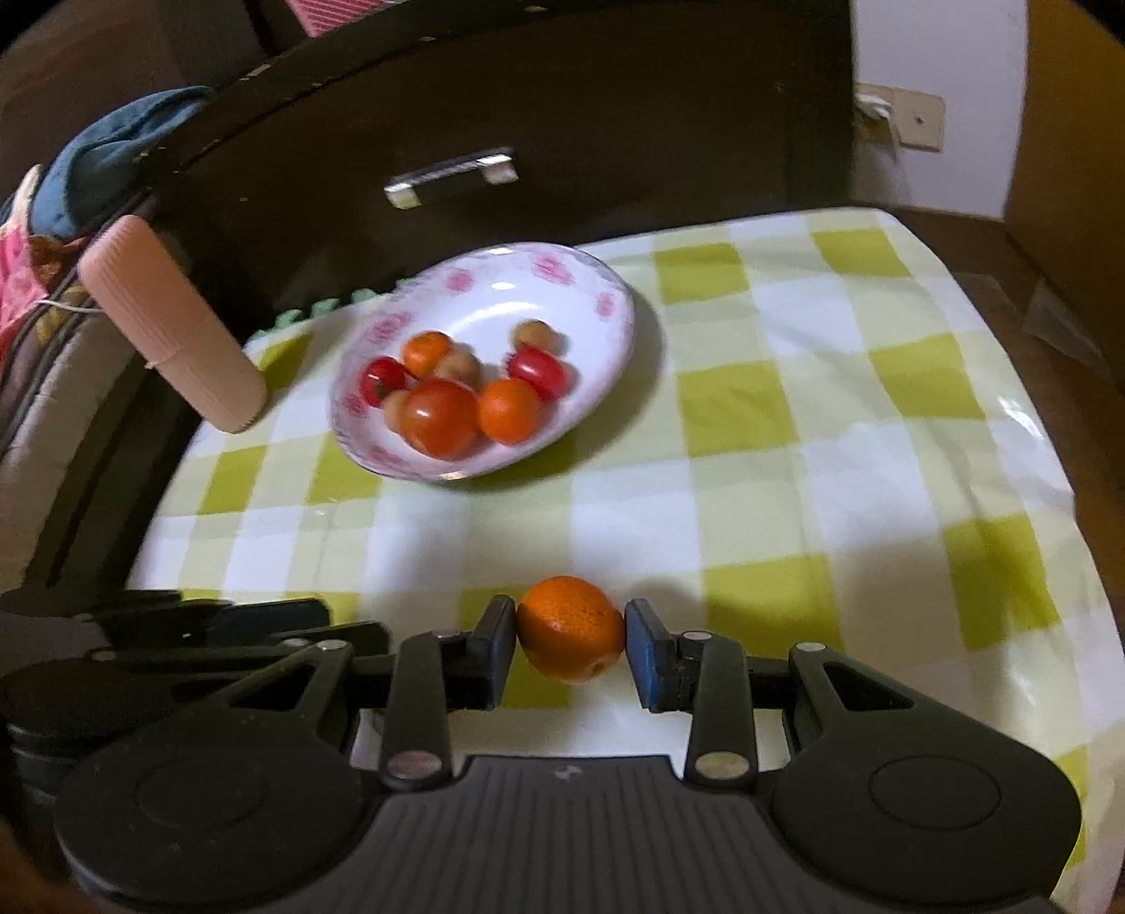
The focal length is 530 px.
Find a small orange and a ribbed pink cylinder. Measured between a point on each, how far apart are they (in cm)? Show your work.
Small orange: at (571, 628), depth ≈ 13.5 cm
Ribbed pink cylinder: at (169, 324), depth ≈ 26.0 cm
Difference across the image ≈ 30.0 cm
Depth difference = 26.0 − 13.5 = 12.5 cm
Straight-line distance = √(difference across the image² + depth difference²) = √(30.0² + 12.5²) = 32.5 cm
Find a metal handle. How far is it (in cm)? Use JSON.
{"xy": [451, 176], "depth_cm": 30.0}
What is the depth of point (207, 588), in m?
0.28
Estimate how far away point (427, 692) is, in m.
0.07
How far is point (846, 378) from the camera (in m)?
0.24
